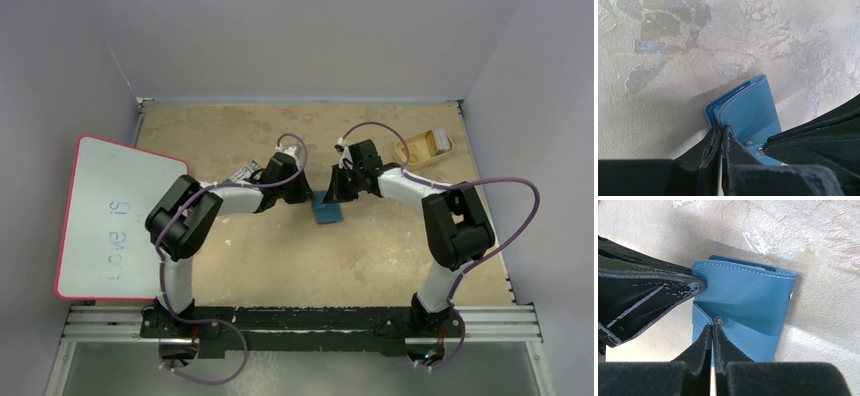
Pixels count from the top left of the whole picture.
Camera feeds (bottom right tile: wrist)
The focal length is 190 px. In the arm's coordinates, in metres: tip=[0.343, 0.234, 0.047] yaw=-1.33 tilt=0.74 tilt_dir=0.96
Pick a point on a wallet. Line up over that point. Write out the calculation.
Wallet: at (748, 301)
Going straight down, the gripper lands at: (723, 319)
Error right in the image ≈ 0.022 m
Error up in the image ≈ 0.020 m
Image right, in the arm's axes = (cos(yaw), sin(yaw)) = (cos(-1.33), sin(-1.33)) = (0.238, -0.971)
Image up, in the arm's axes = (-sin(yaw), cos(yaw)) = (0.971, 0.238)
Move = error right × image right + error up × image up = 0.022 × (0.238, -0.971) + 0.020 × (0.971, 0.238) = (0.025, -0.017) m
Goal = tip + move = (0.343, 0.234) + (0.025, -0.017) = (0.368, 0.217) m
Distance to move = √(0.025² + (-0.017)²) = 0.030 m
Lined up before the move (within 0.02 m)? 0.030 ≥ 0.02, so no
